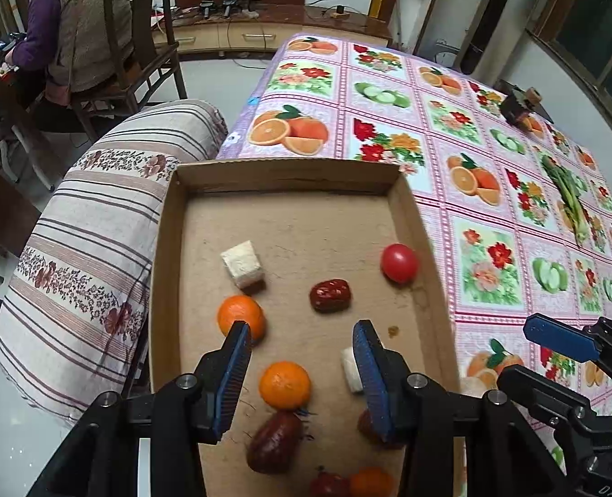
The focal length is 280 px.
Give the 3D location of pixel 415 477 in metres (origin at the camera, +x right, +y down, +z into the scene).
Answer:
(0.024, 0.050, 0.043)

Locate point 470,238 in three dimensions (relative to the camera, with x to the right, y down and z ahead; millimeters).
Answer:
(179, -12, 269)

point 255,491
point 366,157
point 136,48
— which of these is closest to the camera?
point 255,491

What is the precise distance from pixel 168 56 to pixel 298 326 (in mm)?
1294

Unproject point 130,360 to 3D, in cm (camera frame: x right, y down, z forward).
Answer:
(-30.2, 19.2, 38.6)

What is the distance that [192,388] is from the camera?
72 millimetres

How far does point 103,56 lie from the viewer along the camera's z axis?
24.31 inches

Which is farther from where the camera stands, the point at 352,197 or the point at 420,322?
the point at 352,197

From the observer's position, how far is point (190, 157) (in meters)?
0.535

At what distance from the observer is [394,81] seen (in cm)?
38.3

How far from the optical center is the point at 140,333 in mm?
416

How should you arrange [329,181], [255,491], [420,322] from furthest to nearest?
[329,181], [420,322], [255,491]

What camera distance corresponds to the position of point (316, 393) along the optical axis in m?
0.184

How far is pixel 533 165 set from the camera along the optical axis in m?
0.357

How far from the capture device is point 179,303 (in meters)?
0.197

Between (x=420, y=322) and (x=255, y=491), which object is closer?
(x=255, y=491)

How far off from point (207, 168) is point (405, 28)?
2.347m

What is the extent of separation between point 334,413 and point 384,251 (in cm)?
13.4

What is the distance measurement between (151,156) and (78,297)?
0.316 m

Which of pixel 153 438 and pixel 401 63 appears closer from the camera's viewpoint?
pixel 153 438

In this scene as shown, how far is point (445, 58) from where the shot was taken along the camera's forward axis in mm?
1707

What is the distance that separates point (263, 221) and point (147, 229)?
0.314 m

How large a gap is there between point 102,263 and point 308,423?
0.407m
